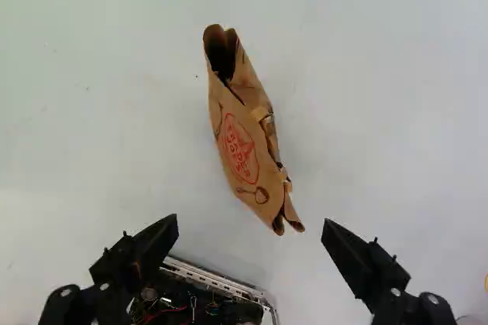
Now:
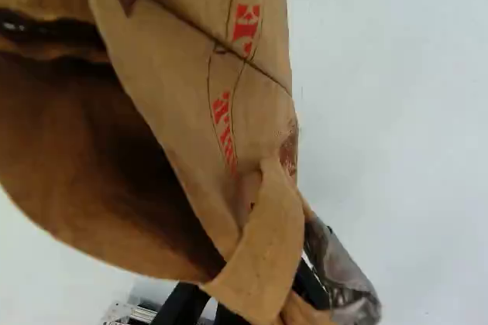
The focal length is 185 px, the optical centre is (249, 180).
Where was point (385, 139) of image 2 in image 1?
[357, 123]
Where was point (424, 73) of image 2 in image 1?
[385, 75]
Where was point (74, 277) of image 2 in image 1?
[113, 228]
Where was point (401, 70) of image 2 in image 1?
[367, 72]
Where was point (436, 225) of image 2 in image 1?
[401, 195]
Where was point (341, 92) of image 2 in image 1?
[323, 87]
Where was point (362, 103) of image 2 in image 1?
[339, 95]
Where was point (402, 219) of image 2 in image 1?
[373, 188]
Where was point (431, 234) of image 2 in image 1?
[398, 202]
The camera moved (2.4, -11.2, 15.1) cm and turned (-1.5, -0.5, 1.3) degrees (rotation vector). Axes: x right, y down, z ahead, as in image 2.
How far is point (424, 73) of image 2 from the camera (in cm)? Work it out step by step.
Same point in image 1: (385, 75)
Lens distortion: too large to triangulate
Depth ≈ 40.8 cm
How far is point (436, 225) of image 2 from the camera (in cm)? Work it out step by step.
Same point in image 1: (401, 195)
Lens distortion: too large to triangulate
Depth ≈ 54.6 cm
